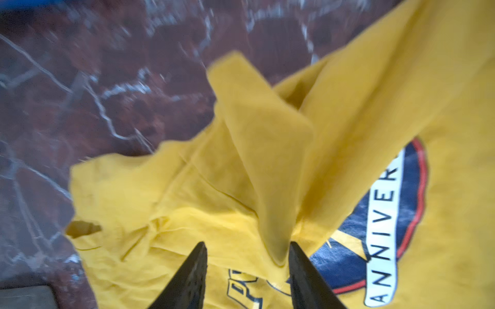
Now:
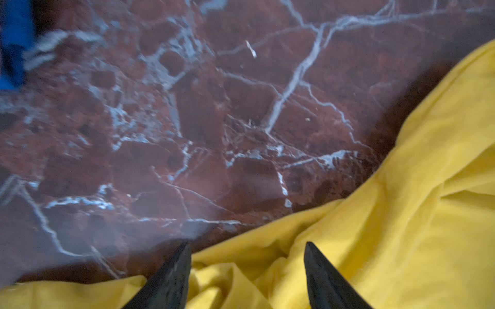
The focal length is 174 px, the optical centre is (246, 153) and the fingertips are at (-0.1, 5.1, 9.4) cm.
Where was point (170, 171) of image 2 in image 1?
[195, 46]
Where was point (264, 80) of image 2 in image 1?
out of view
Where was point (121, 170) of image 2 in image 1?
[155, 53]
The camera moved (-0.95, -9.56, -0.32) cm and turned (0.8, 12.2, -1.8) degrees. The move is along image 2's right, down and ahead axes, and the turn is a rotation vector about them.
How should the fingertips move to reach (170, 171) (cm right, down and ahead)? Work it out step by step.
Same point in image 1: (195, 46)
Lens distortion: small
Corrected for the turn = (195, 46) rotated by (-0.8, -12.2, 1.8) degrees = (156, 38)
Shift in y = 38 - 171 = -133 px
Pixels from centre = 38 - 153 = -115 px
Depth = (focal length * move down - pixels from centre * move ahead) / shift = (174 * (-9.56) - (-115) * (-0.32)) / (-133) = (-1663.44 - 36.8) / (-133) = -1700.24 / (-133) = 12.8 cm
Right of the camera = (x - centre x) * depth / focal length = (170 - 246) * 12.8 / 174 = -5.6 cm
Down from the camera = (y - centre y) * depth / focal length = (171 - 153) * 12.8 / 174 = 1.3 cm
From the fingertips = (right, down, depth) - fingertips = (-5.6, 1.3, 12.8) - (-0.1, 5.1, 9.4) = (-5.5, -3.8, 3.4) cm
Between the fingers? no
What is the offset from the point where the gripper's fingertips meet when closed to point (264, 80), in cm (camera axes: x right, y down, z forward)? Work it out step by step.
Same point in image 1: out of view, so can't triangulate
Depth by eye ~ 12.9 cm
Right of the camera ~ 1.4 cm
Down from the camera ~ -5.1 cm
From the fingertips = (right, down, depth) - fingertips = (1.4, -5.1, 12.9) - (-0.1, 5.1, 9.4) = (1.5, -10.2, 3.5) cm
Between the fingers? no
